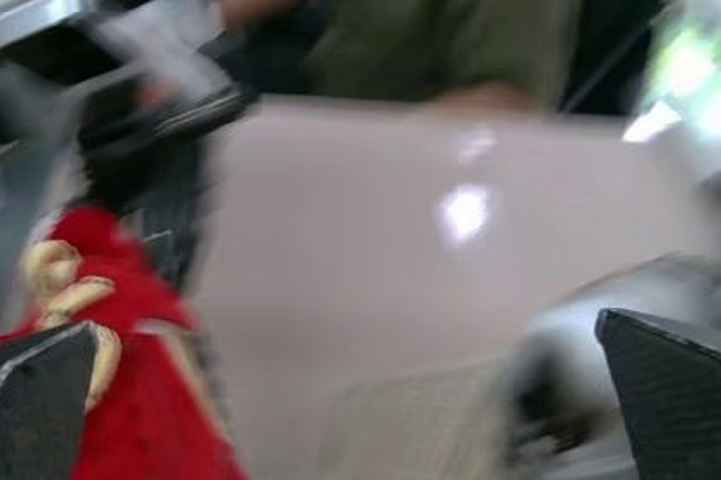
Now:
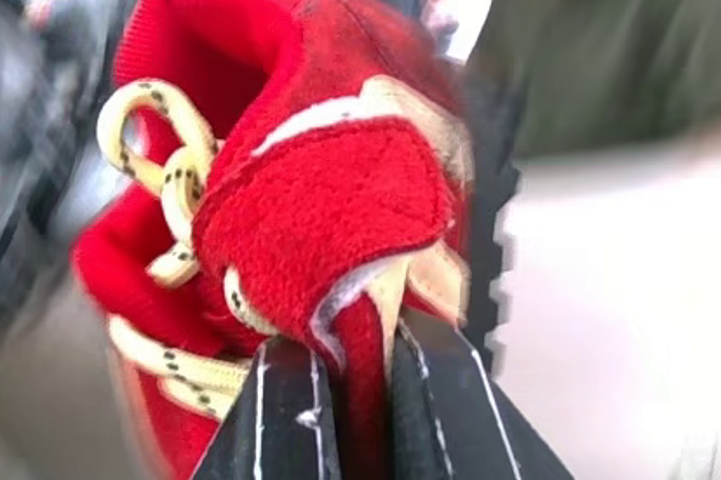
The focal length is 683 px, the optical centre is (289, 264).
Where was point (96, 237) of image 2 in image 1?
moved
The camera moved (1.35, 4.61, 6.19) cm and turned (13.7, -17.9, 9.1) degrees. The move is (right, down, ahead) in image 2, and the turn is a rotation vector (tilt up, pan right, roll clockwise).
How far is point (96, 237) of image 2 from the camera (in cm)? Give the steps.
Match in image 1: it moved, so can't triangulate
Depth by eye ≈ 10.8 cm
